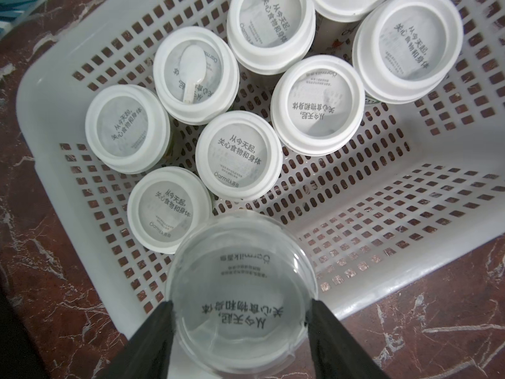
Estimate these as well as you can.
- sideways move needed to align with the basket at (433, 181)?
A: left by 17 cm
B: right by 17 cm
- B: right by 17 cm
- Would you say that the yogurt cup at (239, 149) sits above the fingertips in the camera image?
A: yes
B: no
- A: yes
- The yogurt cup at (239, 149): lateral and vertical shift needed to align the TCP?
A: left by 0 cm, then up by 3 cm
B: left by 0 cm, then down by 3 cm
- A: left by 0 cm, then up by 3 cm
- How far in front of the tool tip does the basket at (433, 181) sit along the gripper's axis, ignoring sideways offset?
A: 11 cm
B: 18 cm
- A: 11 cm
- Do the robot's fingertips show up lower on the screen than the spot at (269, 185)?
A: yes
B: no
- A: yes
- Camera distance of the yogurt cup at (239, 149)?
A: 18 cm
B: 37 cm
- A: 18 cm
